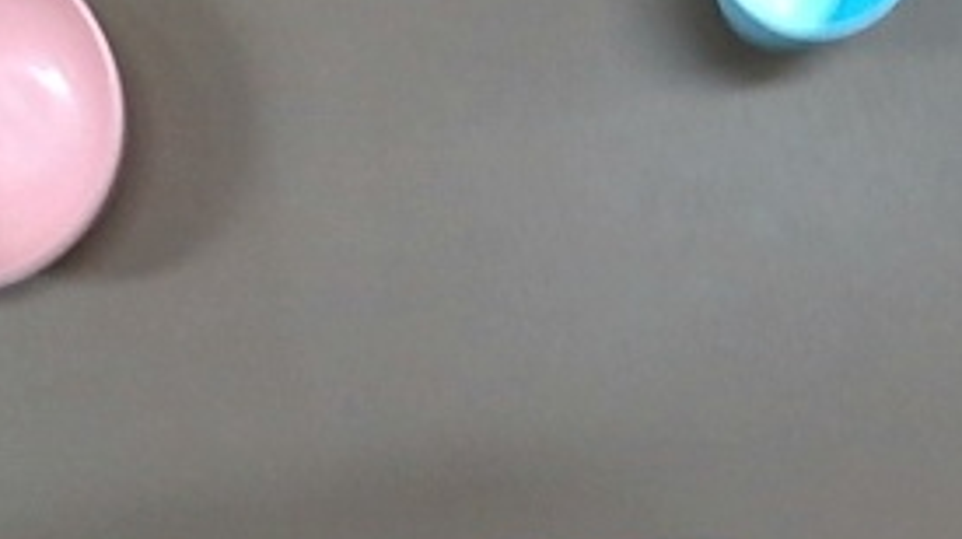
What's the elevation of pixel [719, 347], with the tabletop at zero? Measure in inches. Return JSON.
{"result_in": 0.0}
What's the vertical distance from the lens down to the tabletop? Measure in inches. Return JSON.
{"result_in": 22.6}
